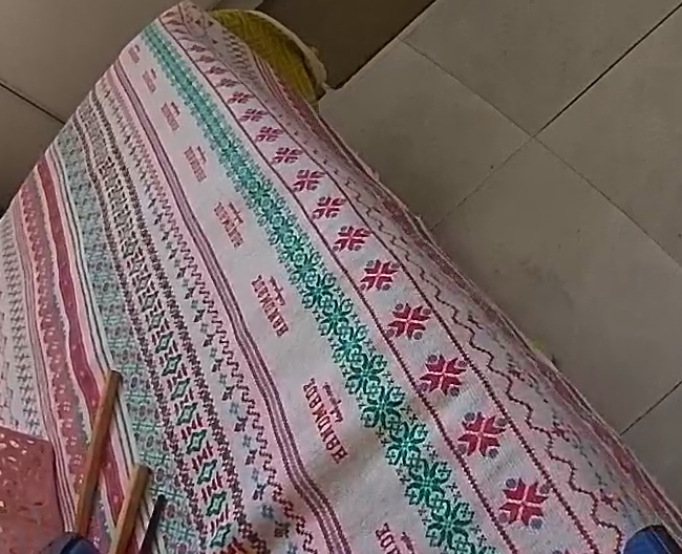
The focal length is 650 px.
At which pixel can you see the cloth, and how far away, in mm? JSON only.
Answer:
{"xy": [482, 506], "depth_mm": 193}

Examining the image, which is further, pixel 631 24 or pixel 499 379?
pixel 631 24

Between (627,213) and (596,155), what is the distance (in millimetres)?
75

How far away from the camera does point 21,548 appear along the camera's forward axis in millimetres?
335

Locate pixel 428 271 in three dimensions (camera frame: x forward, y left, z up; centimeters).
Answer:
(26.4, -3.6, 0.3)

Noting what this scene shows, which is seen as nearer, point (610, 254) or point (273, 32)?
point (610, 254)

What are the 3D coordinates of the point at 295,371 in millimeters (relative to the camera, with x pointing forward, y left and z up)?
(269, 19, -40)

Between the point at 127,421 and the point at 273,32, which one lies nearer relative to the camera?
the point at 127,421

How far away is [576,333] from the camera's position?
534 mm

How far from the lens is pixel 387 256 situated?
0.272 metres

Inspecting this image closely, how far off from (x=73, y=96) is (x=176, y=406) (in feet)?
3.076

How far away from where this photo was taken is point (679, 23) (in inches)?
23.33

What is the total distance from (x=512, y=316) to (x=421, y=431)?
1.258 ft

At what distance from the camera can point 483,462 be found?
20.0 centimetres

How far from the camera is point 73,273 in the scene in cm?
44.4

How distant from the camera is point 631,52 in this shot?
0.615m

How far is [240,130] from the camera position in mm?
380

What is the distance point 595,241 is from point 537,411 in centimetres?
39.5
